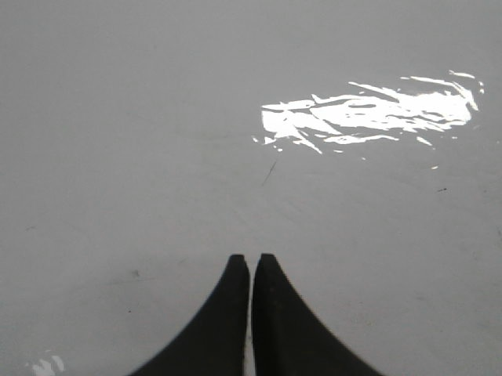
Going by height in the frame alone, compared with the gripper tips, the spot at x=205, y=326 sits lower.
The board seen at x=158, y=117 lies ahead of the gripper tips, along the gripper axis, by 4.8 inches.
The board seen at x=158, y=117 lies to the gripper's left.
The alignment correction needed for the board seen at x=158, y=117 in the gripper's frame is 2.0 inches left and 0.9 inches up.
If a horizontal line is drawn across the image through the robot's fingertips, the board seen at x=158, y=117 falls above it.
